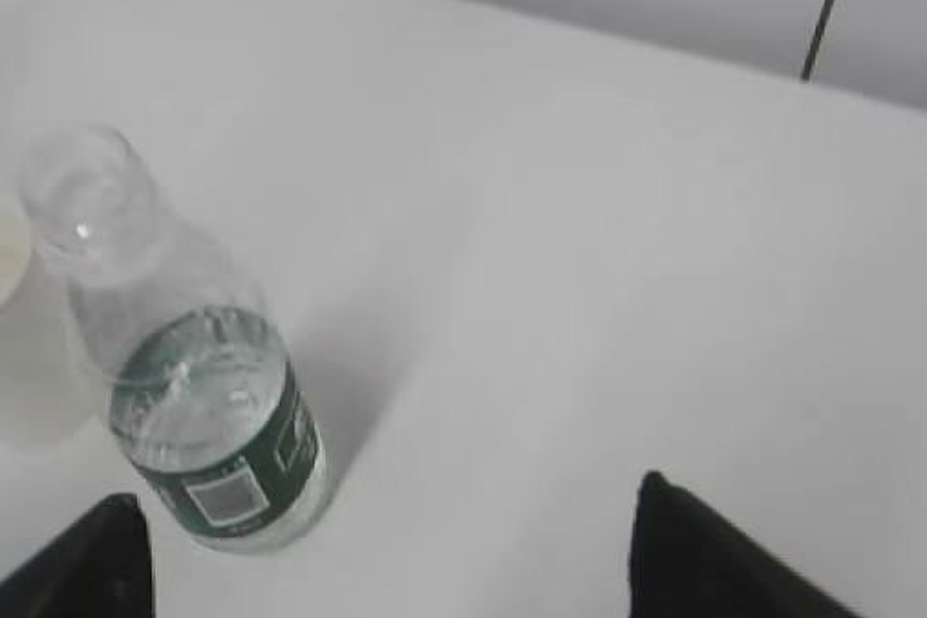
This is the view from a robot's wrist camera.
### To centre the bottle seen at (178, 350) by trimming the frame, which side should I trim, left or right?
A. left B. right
B

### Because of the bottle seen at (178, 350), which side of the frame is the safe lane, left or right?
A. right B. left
A

